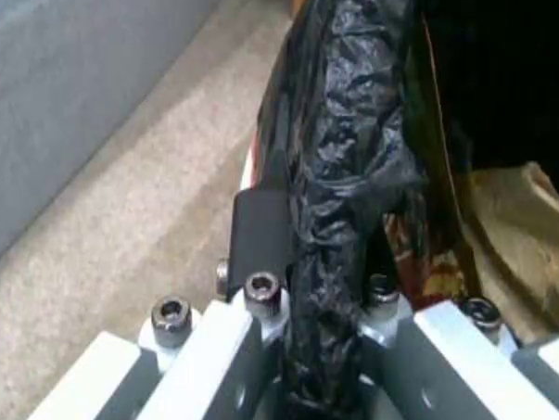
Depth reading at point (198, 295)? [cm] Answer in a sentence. Point (198, 295) is at a depth of 44.2 centimetres.
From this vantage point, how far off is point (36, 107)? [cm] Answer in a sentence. The depth of point (36, 107) is 44.9 centimetres.
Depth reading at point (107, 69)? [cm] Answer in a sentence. The distance from the camera to point (107, 69) is 53.9 centimetres.
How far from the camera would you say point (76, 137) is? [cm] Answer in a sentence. In this image, the depth of point (76, 137) is roughly 51.4 centimetres.
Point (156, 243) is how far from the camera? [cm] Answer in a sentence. In camera coordinates, point (156, 243) has a depth of 47.4 centimetres.
